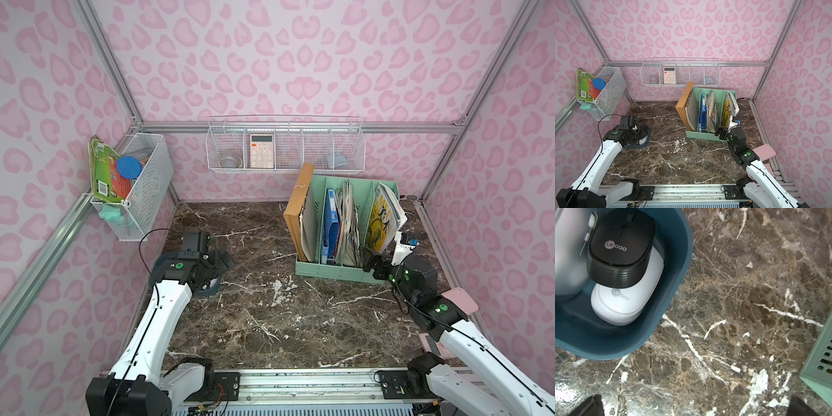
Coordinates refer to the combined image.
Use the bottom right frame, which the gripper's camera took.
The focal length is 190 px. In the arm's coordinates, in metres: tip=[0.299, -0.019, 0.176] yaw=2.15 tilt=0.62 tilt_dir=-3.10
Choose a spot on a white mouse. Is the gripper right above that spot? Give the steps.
White mouse: at (627, 305)
Spot straight below the gripper: (649, 346)
Offset right in the picture ≈ -0.028 m
Offset up in the picture ≈ 0.050 m
Picture right, in the arm's axes = (cos(yaw), sin(yaw)) = (cos(2.15), sin(2.15)) = (-0.547, 0.837)
Picture up, in the arm's axes = (-sin(yaw), cos(yaw)) = (-0.837, -0.547)
Move = offset right * picture right + offset up * picture up = -0.028 * (-0.547, 0.837) + 0.050 * (-0.837, -0.547) = (-0.027, -0.051) m
Target = tip + move = (0.299, -0.019) + (-0.027, -0.051) = (0.272, -0.070) m
Length of the move = sqrt((-0.027)^2 + (-0.051)^2) = 0.058 m
Lined up (within 0.02 m)? 0.058 >= 0.02, so no
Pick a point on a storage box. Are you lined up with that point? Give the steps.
Storage box: at (677, 225)
Spot straight below the gripper: (649, 346)
Offset right in the picture ≈ 0.023 m
Offset up in the picture ≈ 0.134 m
Picture right, in the arm's axes = (cos(yaw), sin(yaw)) = (cos(2.15), sin(2.15)) = (-0.547, 0.837)
Picture up, in the arm's axes = (-sin(yaw), cos(yaw)) = (-0.837, -0.547)
Move = offset right * picture right + offset up * picture up = 0.023 * (-0.547, 0.837) + 0.134 * (-0.837, -0.547) = (-0.125, -0.054) m
Target = tip + move = (0.299, -0.019) + (-0.125, -0.054) = (0.174, -0.073) m
Length of the move = sqrt((-0.125)^2 + (-0.054)^2) = 0.136 m
Lined up (within 0.02 m)? 0.136 >= 0.02, so no
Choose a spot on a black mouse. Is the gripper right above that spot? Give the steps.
Black mouse: at (621, 243)
Spot straight below the gripper: (649, 346)
Offset right in the picture ≈ -0.036 m
Offset up in the picture ≈ 0.108 m
Picture right, in the arm's axes = (cos(yaw), sin(yaw)) = (cos(2.15), sin(2.15)) = (-0.547, 0.837)
Picture up, in the arm's axes = (-sin(yaw), cos(yaw)) = (-0.837, -0.547)
Move = offset right * picture right + offset up * picture up = -0.036 * (-0.547, 0.837) + 0.108 * (-0.837, -0.547) = (-0.071, -0.089) m
Target = tip + move = (0.299, -0.019) + (-0.071, -0.089) = (0.228, -0.108) m
Length of the move = sqrt((-0.071)^2 + (-0.089)^2) = 0.114 m
Lined up (within 0.02 m)? 0.114 >= 0.02, so no
